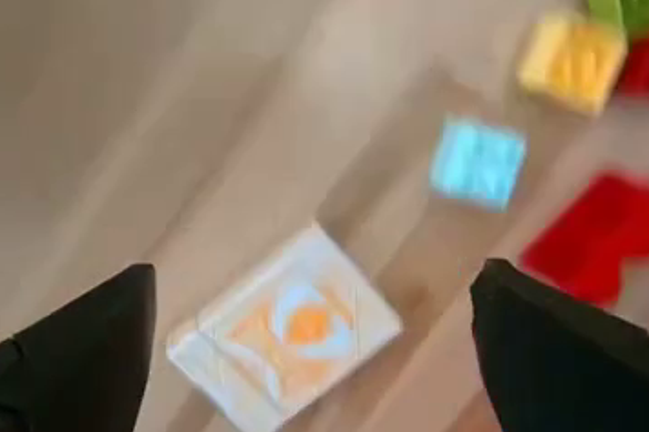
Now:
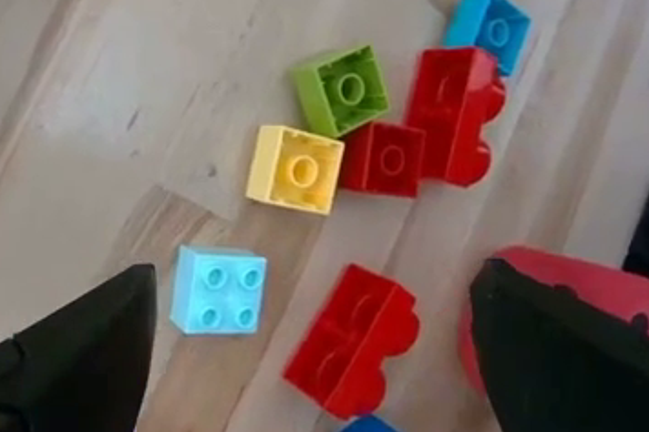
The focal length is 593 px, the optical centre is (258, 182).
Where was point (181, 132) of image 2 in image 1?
[467, 18]
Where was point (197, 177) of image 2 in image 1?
[472, 62]
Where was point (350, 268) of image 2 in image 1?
[605, 171]
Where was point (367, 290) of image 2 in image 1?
[618, 194]
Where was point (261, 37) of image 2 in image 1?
out of view
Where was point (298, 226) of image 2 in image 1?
[564, 120]
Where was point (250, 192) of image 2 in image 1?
[523, 79]
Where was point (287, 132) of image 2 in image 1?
[571, 26]
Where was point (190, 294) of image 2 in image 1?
[452, 160]
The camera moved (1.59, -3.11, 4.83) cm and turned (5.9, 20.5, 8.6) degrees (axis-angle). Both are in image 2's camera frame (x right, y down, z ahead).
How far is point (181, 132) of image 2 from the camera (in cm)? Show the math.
In image 1: (467, 18)
Lens distortion: small
Corrected for the turn = (467, 18) rotated by (-5.9, -20.5, -8.6) degrees = (225, 77)
Shift in y = 77 - 132 = -55 px
Pixels from centre = 77 - 182 = -105 px
Depth = (focal length * move down - pixels from centre * move ahead) / shift = (593 * (-3.11) - (-105) * 4.83) / (-55) = (-1844.23 - (-507.15)) / (-55) = -1337.08 / (-55) = 24.3 cm
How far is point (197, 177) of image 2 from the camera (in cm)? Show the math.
In image 1: (472, 62)
Lens distortion: small
Corrected for the turn = (472, 62) rotated by (-5.9, -20.5, -8.6) degrees = (236, 117)
Shift in y = 117 - 177 = -60 px
Pixels from centre = 117 - 182 = -65 px
Depth = (focal length * move down - pixels from centre * move ahead) / shift = (593 * (-3.11) - (-65) * 4.83) / (-60) = (-1844.23 - (-313.95)) / (-60) = -1530.28 / (-60) = 25.5 cm
